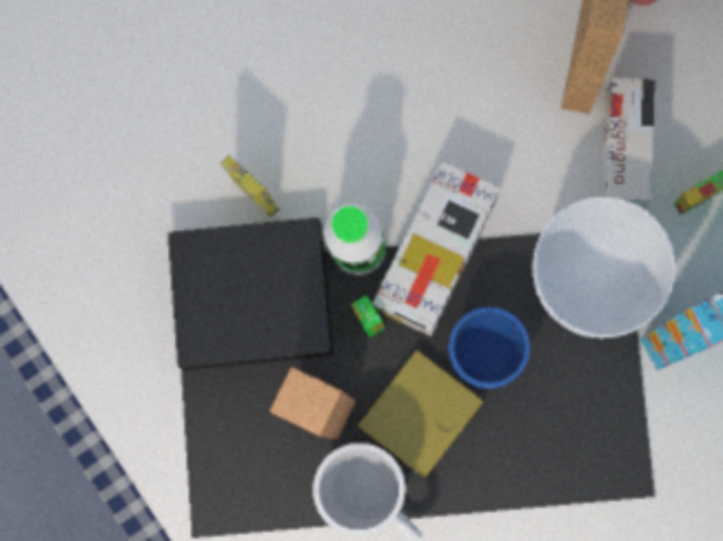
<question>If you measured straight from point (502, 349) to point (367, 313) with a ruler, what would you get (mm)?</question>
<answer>Roughly 135mm.</answer>
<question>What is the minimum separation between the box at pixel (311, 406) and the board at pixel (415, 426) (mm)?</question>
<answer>Roughly 13mm.</answer>
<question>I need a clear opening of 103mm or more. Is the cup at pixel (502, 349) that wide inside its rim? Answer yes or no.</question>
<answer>No.</answer>
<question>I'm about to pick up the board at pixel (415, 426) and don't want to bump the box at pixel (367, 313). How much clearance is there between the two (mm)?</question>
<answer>Roughly 37mm.</answer>
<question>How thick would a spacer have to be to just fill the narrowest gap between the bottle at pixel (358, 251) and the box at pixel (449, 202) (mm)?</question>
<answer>Roughly 14mm.</answer>
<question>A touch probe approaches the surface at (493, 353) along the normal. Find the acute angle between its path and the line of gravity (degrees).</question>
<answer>Roughly 0°.</answer>
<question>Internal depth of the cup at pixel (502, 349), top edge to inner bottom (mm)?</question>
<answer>Roughly 53mm.</answer>
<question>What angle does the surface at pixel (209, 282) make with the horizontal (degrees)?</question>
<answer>Roughly 0°.</answer>
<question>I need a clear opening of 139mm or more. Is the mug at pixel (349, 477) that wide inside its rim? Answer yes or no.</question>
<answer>No.</answer>
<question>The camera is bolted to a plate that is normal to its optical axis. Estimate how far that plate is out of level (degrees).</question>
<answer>Roughly 10°.</answer>
